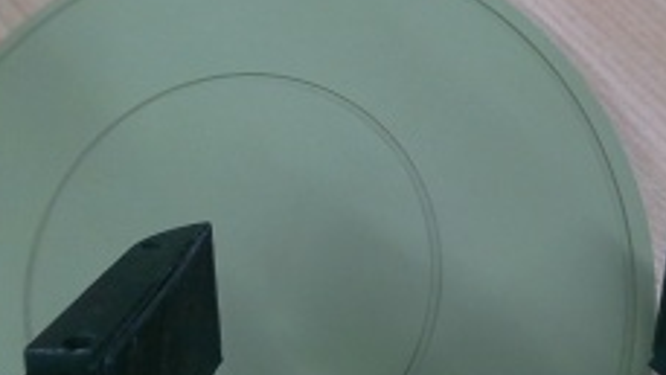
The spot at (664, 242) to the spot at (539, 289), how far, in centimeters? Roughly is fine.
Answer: 3 centimeters
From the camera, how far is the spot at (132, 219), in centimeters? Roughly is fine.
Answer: 14 centimeters
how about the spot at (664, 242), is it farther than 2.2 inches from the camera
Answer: Yes
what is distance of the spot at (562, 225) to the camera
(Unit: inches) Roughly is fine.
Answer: 5 inches
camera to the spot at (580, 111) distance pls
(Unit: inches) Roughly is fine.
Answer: 5 inches
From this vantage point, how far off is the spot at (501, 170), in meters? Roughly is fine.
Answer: 0.13 meters
